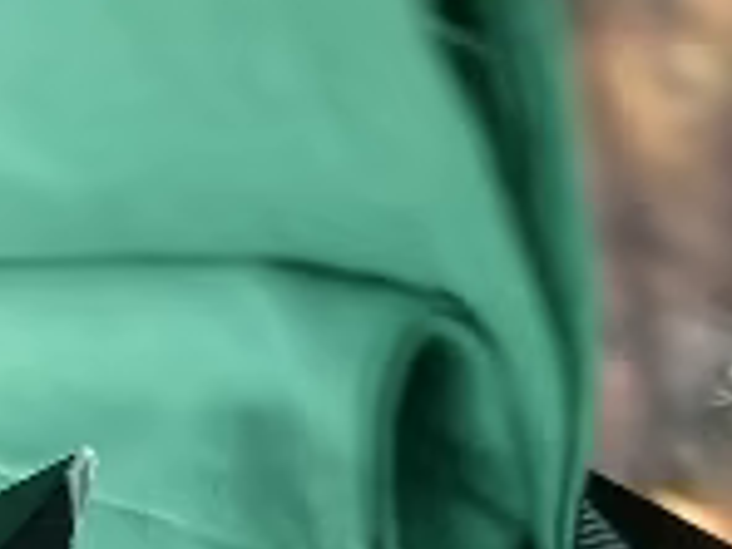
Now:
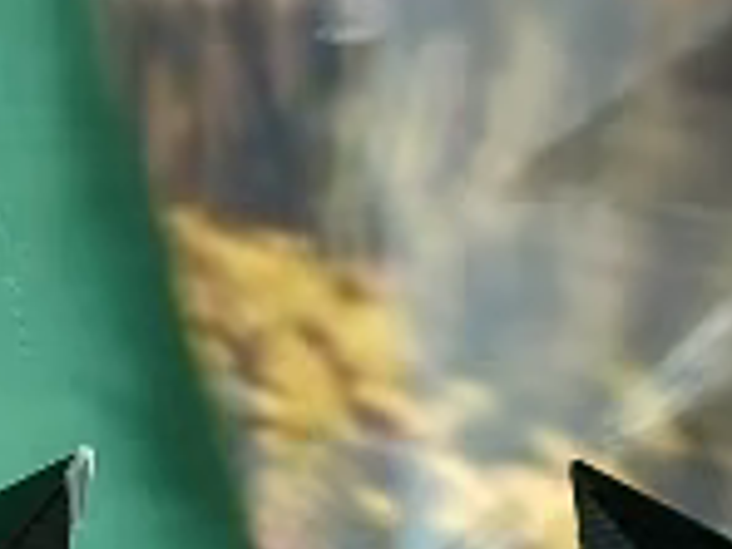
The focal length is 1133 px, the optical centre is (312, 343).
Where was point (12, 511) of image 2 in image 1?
on the gripper
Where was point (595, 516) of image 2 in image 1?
on the gripper
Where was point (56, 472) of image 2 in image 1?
on the gripper
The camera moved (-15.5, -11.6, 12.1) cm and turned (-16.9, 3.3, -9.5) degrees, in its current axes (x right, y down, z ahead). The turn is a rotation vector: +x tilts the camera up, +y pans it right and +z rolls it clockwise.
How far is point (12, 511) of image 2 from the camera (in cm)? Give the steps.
Match in image 1: it moves with the camera, so can't triangulate
Depth by eye ≈ 17.0 cm
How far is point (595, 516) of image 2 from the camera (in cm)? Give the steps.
Match in image 1: it moves with the camera, so can't triangulate
Depth by eye ≈ 17.8 cm
